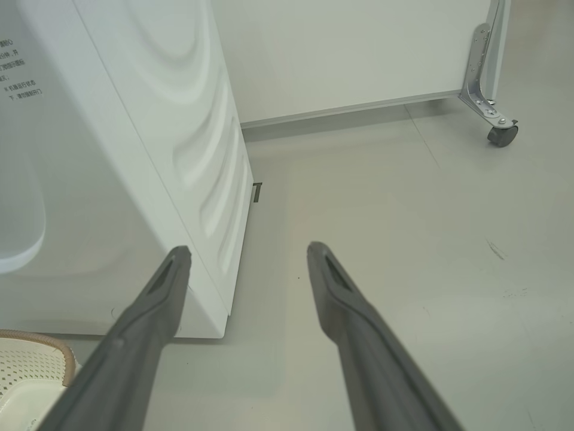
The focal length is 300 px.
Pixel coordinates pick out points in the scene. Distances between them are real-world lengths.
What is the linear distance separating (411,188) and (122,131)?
604 mm

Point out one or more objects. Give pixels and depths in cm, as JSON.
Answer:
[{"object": "white washing machine", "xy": [107, 150], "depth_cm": 22.1}, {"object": "caster", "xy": [501, 132], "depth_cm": 72.6}]

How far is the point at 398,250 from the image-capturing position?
569mm

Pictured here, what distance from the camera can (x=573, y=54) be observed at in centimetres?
103.1

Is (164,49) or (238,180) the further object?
(238,180)

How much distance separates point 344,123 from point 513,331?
66.3 centimetres

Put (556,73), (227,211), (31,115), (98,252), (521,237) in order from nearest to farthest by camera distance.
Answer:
(31,115), (98,252), (227,211), (521,237), (556,73)

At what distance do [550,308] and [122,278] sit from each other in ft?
1.97

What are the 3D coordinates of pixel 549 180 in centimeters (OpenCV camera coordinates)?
(53.1, -7.1, 64.8)

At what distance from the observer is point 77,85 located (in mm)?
191

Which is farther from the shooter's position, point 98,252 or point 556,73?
point 556,73

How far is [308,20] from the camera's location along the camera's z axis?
0.68 meters

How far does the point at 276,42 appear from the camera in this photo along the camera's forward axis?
2.297 ft

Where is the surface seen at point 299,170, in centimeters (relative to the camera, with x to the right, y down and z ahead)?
(3.3, -11.7, 78.0)

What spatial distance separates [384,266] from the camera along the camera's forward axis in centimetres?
54.7

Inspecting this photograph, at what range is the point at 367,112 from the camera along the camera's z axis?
3.075 feet

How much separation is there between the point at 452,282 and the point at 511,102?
668 millimetres

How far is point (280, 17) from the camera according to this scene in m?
0.67
